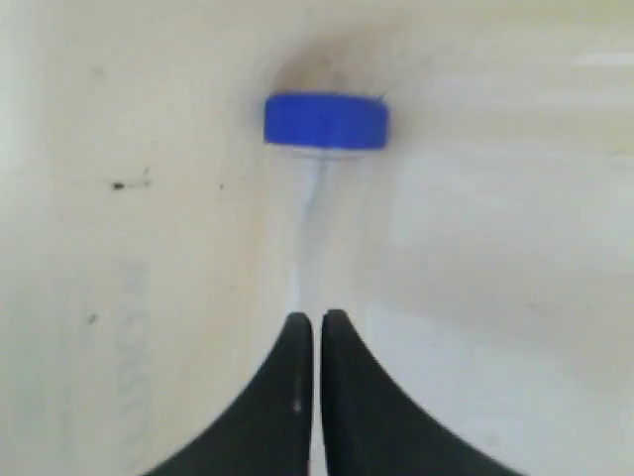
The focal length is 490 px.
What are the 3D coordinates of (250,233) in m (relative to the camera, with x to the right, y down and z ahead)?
(-0.023, 0.006, 0.168)

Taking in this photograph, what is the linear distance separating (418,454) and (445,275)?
91 mm

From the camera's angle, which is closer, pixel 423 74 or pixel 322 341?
pixel 322 341

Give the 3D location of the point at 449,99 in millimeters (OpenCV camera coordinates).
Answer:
(39, -34, 141)

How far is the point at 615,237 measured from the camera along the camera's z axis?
13.4 cm

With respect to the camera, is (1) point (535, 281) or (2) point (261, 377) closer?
(2) point (261, 377)

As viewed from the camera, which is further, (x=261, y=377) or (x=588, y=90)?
(x=588, y=90)

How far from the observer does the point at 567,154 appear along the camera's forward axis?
13.4cm

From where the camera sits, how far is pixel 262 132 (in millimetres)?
161

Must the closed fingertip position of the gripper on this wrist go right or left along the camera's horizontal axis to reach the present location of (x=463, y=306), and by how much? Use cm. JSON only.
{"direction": "right", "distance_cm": 4.6}

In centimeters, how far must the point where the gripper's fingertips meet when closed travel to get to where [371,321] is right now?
4.4

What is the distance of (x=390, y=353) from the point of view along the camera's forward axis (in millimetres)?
160

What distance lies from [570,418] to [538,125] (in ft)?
0.29

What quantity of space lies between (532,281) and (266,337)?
0.09 meters

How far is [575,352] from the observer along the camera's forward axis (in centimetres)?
14.3

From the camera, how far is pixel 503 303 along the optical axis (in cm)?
14.6

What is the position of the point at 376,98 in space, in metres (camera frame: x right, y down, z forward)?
(0.019, -0.036, 0.148)

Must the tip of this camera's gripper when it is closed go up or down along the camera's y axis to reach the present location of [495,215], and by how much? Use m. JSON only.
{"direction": "up", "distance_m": 0.032}

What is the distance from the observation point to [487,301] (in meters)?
0.15

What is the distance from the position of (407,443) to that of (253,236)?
10.9cm

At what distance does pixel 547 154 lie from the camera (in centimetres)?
13.5

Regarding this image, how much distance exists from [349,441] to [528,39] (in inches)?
4.57

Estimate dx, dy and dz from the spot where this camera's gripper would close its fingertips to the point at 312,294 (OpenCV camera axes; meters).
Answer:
(0.000, -0.006, 0.045)

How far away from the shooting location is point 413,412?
0.08m

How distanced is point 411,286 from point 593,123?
6.8 cm
